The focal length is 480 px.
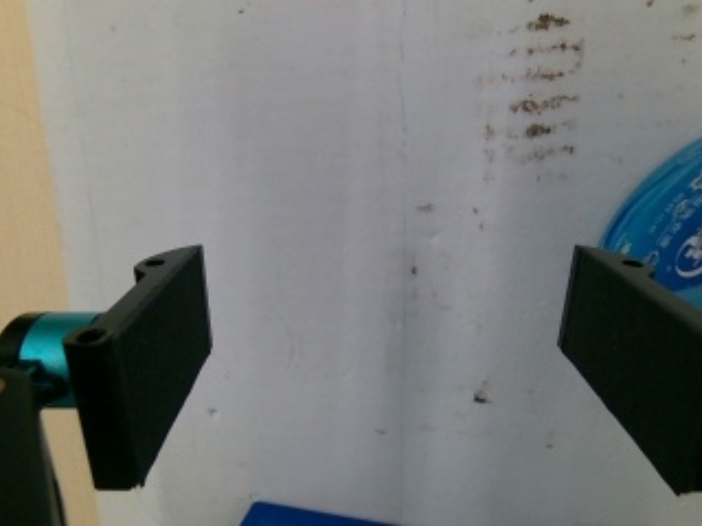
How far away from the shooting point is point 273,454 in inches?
11.05

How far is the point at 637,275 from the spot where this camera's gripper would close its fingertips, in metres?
0.05

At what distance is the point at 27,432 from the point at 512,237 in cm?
20.8

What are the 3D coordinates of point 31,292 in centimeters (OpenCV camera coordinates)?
(-21.5, 2.0, 31.3)

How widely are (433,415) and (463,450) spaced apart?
0.084 ft

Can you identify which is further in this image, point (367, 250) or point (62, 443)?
point (62, 443)

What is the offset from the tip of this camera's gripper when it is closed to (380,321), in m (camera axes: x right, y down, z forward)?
(0.007, 0.024, 0.136)

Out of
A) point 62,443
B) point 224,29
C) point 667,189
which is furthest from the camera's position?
point 62,443

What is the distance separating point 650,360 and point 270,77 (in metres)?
0.21

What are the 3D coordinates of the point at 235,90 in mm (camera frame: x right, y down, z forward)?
(-58, -86, 237)

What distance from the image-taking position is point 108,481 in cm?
7.3

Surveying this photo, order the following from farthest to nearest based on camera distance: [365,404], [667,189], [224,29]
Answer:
[365,404]
[224,29]
[667,189]

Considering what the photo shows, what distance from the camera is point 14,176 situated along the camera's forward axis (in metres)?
0.30

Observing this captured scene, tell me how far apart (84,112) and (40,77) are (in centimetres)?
3.2

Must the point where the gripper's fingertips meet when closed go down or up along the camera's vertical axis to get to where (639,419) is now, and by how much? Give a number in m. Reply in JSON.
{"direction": "down", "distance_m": 0.021}

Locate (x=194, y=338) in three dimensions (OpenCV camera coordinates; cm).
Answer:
(-3.3, 1.6, 10.0)

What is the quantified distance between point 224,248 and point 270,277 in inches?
1.17

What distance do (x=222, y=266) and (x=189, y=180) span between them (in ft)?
0.16

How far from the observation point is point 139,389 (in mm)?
74

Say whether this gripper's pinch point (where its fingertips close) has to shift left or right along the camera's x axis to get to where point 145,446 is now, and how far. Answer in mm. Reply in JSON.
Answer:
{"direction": "left", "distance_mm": 42}

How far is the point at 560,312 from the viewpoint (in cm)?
23.0

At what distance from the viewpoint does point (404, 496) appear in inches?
10.59

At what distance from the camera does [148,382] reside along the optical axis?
7.7 centimetres

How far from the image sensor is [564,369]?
0.23 m

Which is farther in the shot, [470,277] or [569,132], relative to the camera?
[470,277]

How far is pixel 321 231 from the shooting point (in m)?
0.24
